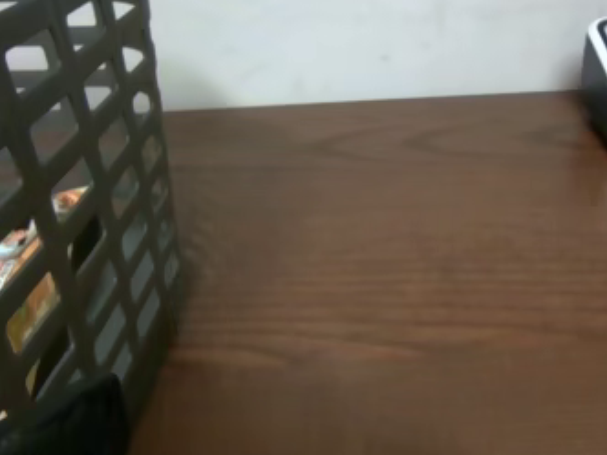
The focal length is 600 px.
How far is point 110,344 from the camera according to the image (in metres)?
0.27

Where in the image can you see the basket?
(0, 143)

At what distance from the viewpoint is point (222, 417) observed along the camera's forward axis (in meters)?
0.31

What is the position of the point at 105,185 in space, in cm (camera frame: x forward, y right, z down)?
(25.0, -7.6, -1.7)

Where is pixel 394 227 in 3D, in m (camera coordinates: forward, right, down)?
(0.414, 0.064, 0.000)

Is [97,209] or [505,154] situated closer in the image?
[97,209]

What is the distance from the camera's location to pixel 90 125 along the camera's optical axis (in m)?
0.23

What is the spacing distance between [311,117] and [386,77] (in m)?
0.09

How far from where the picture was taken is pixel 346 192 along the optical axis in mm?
457

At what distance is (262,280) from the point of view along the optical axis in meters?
0.39

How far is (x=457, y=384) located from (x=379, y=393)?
0.132 feet

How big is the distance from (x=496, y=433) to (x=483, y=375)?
3.5 centimetres

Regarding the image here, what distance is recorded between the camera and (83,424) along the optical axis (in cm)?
9.3

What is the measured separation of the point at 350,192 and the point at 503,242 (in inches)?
4.99

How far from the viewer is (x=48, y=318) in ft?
0.70

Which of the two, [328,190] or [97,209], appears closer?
[97,209]

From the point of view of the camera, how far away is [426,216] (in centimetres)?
41.9

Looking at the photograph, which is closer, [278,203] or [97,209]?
[97,209]
